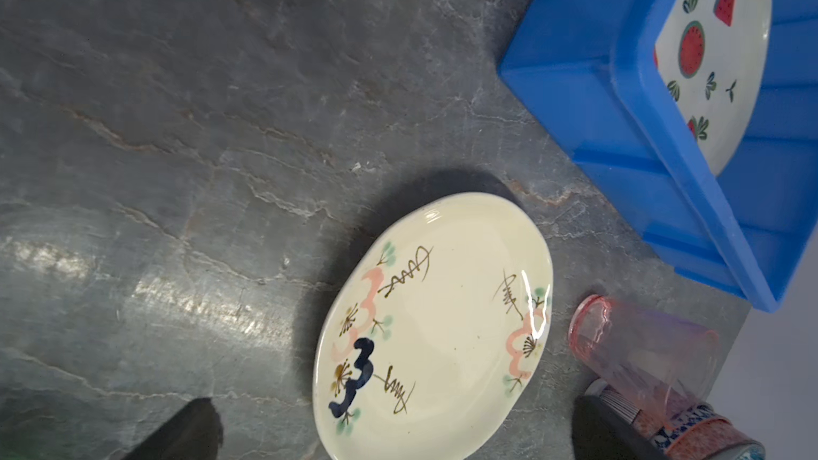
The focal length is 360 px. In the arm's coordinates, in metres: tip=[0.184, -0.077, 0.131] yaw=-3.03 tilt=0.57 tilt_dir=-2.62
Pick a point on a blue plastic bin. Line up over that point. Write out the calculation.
Blue plastic bin: pixel (728, 227)
Spot straight below the gripper: (269, 264)
Error right in the image ≈ 0.268 m
Error up in the image ≈ 0.006 m
Image right, in the arm's axes = (cos(yaw), sin(yaw)) = (cos(-3.03), sin(-3.03)) = (-0.994, -0.111)
Image up, in the arm's axes = (-sin(yaw), cos(yaw)) = (0.111, -0.994)
Move = error right * image right + error up * image up = 0.268 * (-0.994, -0.111) + 0.006 * (0.111, -0.994) = (-0.266, -0.036) m
New position = tip + move = (0.184, -0.077) + (-0.266, -0.036) = (-0.082, -0.113) m
Distance to move = sqrt((-0.266)^2 + (-0.036)^2) = 0.268 m
Lined up to begin with (within 0.02 m)? 0.268 >= 0.02, so no
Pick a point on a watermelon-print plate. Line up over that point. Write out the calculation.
Watermelon-print plate: pixel (714, 38)
Spot straight below the gripper: (269, 264)
Error right in the image ≈ 0.359 m
Error up in the image ≈ 0.131 m
Image right, in the arm's axes = (cos(yaw), sin(yaw)) = (cos(-3.03), sin(-3.03)) = (-0.994, -0.111)
Image up, in the arm's axes = (-sin(yaw), cos(yaw)) = (0.111, -0.994)
Move = error right * image right + error up * image up = 0.359 * (-0.994, -0.111) + 0.131 * (0.111, -0.994) = (-0.342, -0.170) m
New position = tip + move = (0.184, -0.077) + (-0.342, -0.170) = (-0.158, -0.247) m
Distance to move = sqrt((-0.342)^2 + (-0.170)^2) = 0.382 m
Lined up to begin with (within 0.02 m)? 0.382 >= 0.02, so no
